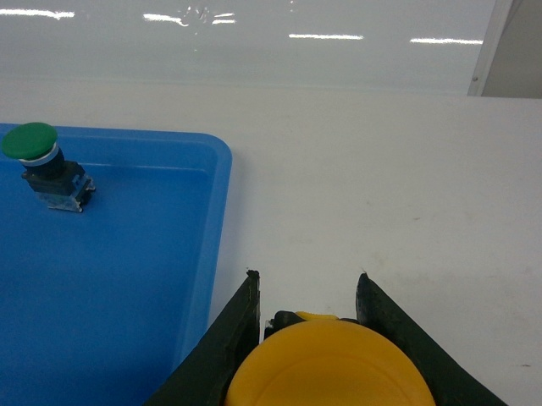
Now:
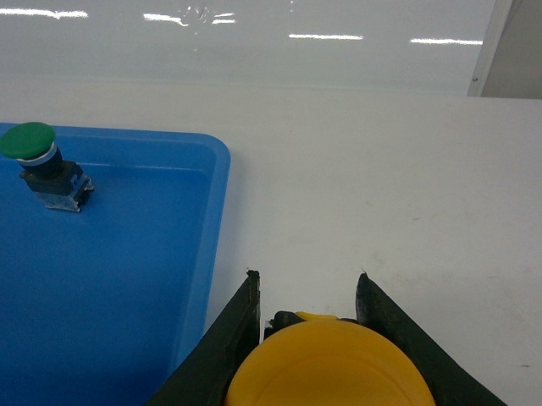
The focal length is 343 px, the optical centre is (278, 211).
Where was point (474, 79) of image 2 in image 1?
[474, 79]
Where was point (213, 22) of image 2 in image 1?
[213, 22]
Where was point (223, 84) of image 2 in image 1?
[223, 84]
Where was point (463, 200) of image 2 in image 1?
[464, 199]
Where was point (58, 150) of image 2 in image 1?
[60, 151]
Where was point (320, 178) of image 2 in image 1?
[321, 177]
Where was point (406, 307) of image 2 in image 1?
[407, 306]
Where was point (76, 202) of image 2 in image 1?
[78, 202]
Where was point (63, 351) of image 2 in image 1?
[65, 351]
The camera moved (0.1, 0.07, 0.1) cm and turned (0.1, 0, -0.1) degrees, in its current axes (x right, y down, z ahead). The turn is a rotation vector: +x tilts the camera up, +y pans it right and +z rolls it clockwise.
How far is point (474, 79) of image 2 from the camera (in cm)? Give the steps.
Match in image 1: (474, 79)
Lens distortion: small
Without the rotation = (474, 79) rotated by (-0.1, 0, 0.1) degrees = (474, 80)
Shift in y = 80 - 79 = 1 px, too small to triangulate
Depth ≈ 47.2 cm
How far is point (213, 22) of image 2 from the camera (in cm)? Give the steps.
Match in image 1: (213, 22)
Lens distortion: small
Without the rotation = (213, 22) rotated by (-0.1, 0, 0.1) degrees = (213, 23)
Shift in y = 23 - 22 = 1 px, too small to triangulate
Depth ≈ 41.7 cm
